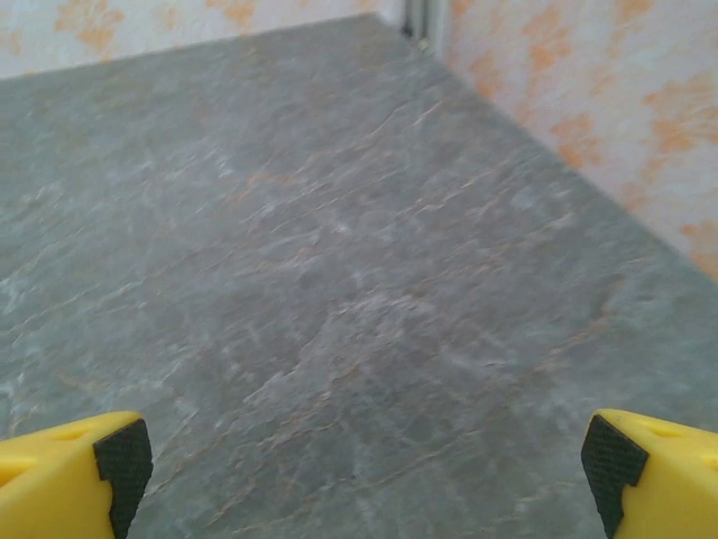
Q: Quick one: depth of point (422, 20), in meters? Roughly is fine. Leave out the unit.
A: 0.51
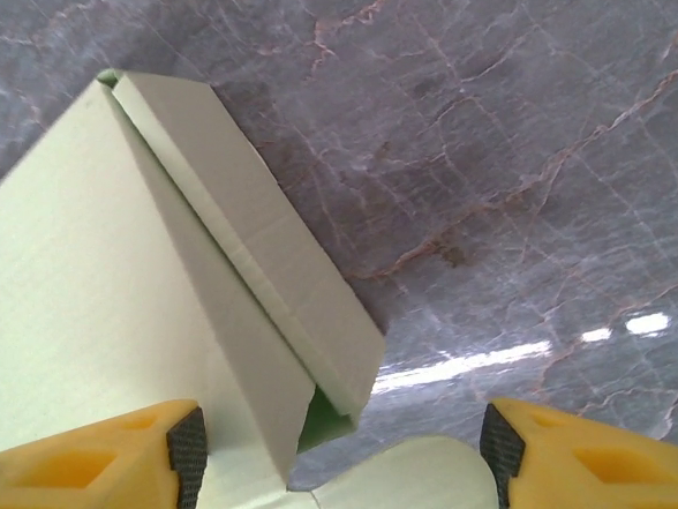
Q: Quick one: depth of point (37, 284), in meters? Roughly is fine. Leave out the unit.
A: 0.12
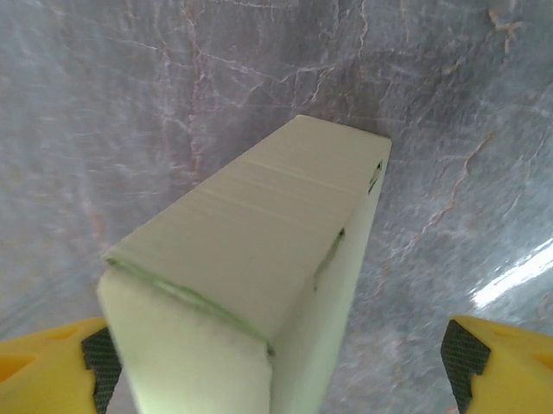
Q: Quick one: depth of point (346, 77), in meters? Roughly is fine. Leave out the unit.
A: 0.13
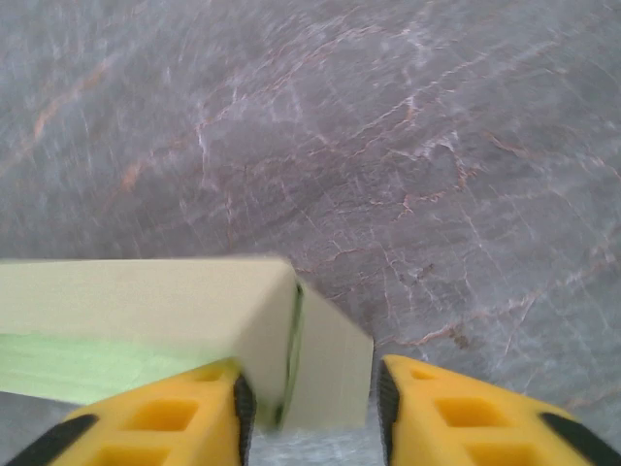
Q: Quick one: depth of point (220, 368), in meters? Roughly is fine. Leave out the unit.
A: 0.08
